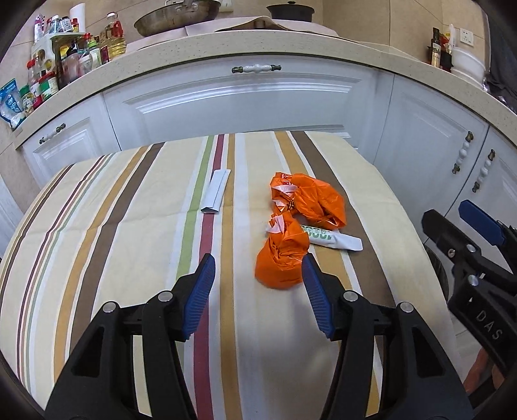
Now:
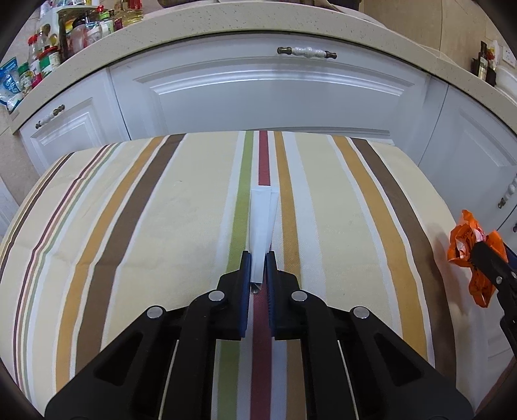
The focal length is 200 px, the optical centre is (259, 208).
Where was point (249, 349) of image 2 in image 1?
[197, 257]
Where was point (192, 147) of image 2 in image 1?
[170, 150]
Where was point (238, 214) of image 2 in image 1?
[197, 186]
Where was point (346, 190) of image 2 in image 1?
[275, 165]
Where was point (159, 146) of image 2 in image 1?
[145, 152]
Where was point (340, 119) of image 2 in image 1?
[293, 120]
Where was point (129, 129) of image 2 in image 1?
[120, 143]
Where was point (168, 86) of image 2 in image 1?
[150, 106]
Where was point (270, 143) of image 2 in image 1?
[225, 143]
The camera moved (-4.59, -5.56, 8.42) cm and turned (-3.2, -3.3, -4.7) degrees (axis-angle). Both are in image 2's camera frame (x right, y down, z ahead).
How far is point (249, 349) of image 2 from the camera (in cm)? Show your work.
Same point in image 1: (197, 257)
Lens distortion: too large to triangulate
Depth by eye: about 10.1 cm
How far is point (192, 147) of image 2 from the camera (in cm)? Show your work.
Same point in image 1: (170, 150)
Lens distortion: too large to triangulate
Depth by eye: about 25.6 cm
